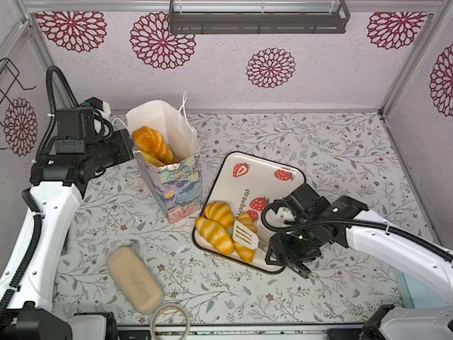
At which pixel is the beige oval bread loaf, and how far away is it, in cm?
(130, 274), 83.3 cm
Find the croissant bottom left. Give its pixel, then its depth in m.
(215, 234), 0.881 m
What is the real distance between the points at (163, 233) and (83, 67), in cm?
61.8
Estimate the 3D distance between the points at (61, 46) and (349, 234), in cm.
99.6
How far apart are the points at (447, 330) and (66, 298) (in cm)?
79.9
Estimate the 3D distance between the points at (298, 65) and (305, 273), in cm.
69.9
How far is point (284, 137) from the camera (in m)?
1.17
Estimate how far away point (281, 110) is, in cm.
126.7
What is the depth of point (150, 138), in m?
0.93
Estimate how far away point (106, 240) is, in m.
0.93
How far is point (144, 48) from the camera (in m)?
1.08
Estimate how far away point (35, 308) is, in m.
0.40
